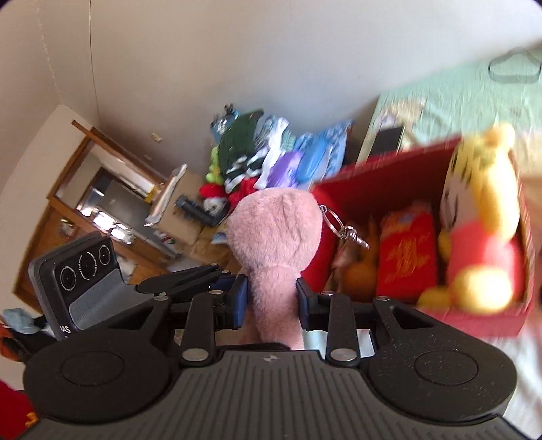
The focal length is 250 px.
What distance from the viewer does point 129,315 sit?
0.236 feet

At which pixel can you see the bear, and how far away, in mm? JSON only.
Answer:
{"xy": [274, 243], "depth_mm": 134}

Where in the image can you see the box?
(383, 176)

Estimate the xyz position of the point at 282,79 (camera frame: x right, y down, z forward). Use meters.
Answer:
(0.036, -0.468, 0.751)

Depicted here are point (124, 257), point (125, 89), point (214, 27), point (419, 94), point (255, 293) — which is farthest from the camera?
point (124, 257)

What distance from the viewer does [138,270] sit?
226.7 cm

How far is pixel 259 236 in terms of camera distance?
0.442 feet

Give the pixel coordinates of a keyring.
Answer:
(342, 226)

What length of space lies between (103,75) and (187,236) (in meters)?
1.17

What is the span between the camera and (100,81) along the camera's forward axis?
3.936 ft

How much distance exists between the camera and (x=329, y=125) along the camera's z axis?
848mm

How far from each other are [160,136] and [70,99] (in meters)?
1.31

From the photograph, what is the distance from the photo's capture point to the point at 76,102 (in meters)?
1.66

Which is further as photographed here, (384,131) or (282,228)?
(384,131)

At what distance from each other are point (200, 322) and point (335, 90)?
792mm

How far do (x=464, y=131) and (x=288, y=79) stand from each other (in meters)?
0.57

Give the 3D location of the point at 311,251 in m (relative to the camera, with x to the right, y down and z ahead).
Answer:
(0.022, 0.018, 0.140)

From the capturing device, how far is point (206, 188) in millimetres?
1100

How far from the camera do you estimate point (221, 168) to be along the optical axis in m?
0.89

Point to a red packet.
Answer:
(407, 257)

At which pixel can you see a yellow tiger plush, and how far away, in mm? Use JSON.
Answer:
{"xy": [484, 220], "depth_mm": 156}

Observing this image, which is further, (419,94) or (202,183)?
(202,183)
